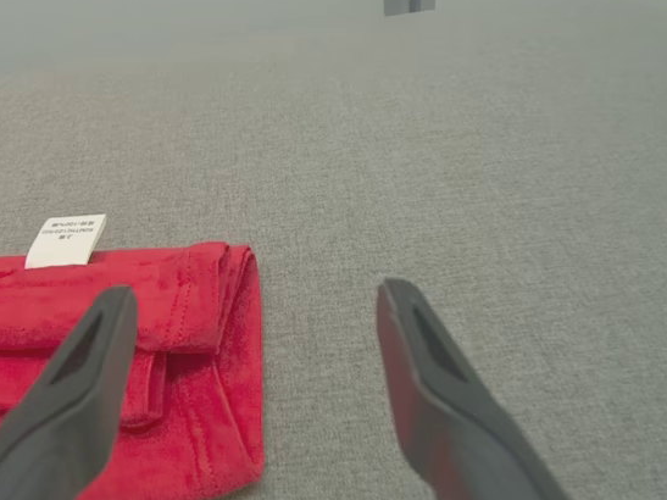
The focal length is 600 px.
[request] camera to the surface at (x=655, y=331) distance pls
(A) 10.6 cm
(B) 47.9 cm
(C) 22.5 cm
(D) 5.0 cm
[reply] (C)
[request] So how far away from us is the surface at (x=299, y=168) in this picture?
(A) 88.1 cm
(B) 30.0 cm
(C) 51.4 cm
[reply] (B)
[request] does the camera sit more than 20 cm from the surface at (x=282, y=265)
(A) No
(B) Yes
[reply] (B)
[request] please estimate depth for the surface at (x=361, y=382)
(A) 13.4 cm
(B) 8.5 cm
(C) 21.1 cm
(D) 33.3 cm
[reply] (C)
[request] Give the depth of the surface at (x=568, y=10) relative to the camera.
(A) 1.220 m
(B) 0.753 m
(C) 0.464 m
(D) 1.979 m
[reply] (C)
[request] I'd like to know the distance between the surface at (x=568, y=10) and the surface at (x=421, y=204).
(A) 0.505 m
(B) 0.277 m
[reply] (B)
